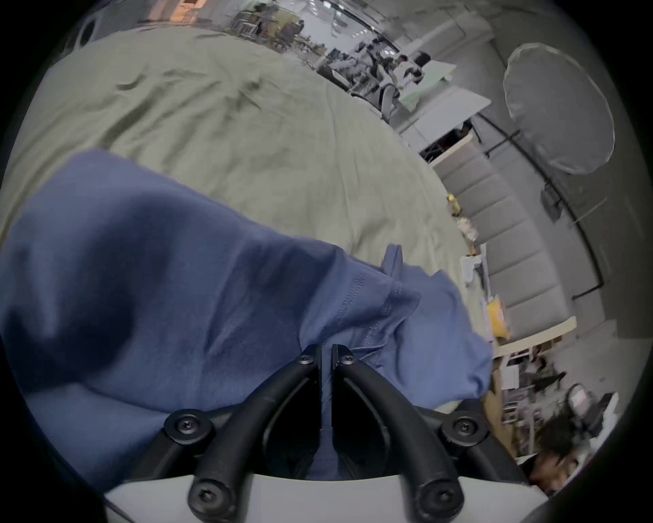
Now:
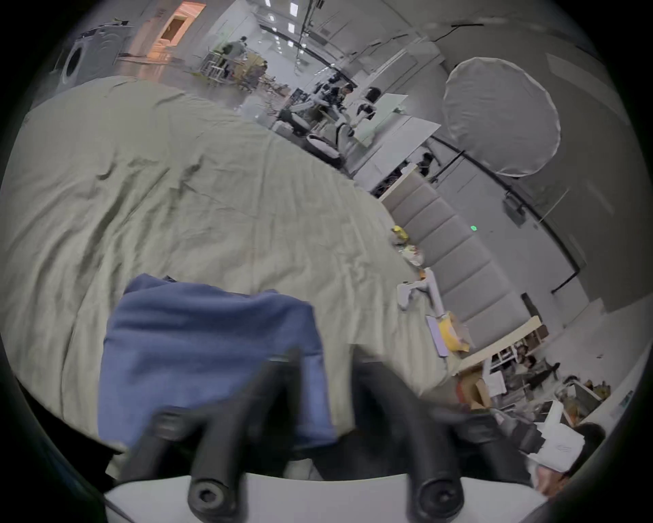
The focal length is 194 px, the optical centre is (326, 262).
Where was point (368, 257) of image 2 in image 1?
[437, 222]
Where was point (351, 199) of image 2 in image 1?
[411, 158]
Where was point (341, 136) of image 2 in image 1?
[386, 97]
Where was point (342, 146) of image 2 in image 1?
[386, 107]
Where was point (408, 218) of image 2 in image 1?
[461, 190]
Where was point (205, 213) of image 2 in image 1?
[276, 131]
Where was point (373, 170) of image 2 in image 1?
[416, 136]
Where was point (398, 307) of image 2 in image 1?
[464, 281]
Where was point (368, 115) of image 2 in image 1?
[416, 79]
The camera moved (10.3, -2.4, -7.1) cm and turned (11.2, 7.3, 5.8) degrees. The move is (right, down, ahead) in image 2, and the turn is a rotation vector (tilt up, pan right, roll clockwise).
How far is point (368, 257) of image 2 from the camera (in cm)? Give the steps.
In image 1: (437, 222)
Lens distortion: too large to triangulate
Estimated depth ≈ 57.7 cm
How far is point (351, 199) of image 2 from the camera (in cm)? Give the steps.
In image 1: (411, 158)
Lens distortion: too large to triangulate
Estimated depth ≈ 86.0 cm
